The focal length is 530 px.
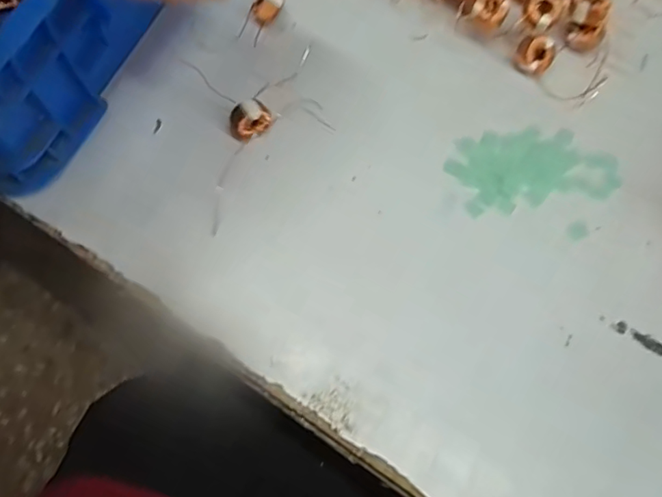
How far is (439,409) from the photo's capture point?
305 millimetres

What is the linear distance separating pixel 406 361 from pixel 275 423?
18.5 cm

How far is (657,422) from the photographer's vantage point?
1.006ft

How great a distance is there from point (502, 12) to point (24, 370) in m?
1.018

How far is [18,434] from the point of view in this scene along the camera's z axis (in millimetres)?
970

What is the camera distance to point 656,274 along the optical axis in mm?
333

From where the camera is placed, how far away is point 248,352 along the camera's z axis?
0.311 meters

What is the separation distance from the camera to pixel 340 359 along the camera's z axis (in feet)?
1.021

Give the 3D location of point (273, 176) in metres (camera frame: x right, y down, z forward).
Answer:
(-0.037, -0.047, 0.349)

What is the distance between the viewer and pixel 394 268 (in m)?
0.331

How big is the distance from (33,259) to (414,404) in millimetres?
964

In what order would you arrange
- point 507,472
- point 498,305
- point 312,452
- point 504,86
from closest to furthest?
point 507,472 < point 498,305 < point 504,86 < point 312,452

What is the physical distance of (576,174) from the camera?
13.90 inches

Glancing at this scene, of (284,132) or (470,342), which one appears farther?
(284,132)

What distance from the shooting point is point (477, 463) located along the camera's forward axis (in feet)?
0.968

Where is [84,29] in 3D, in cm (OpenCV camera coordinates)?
(-14.1, -12.5, 30.4)

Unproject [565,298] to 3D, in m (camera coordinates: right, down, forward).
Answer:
(0.144, 0.030, 0.326)

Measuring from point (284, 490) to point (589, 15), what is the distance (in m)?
0.420

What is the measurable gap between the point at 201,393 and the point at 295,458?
100 millimetres

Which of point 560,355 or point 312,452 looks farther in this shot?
point 312,452

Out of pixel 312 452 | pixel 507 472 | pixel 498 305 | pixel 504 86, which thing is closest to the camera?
pixel 507 472

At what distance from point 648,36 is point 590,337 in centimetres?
23.1

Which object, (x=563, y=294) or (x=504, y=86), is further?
(x=504, y=86)
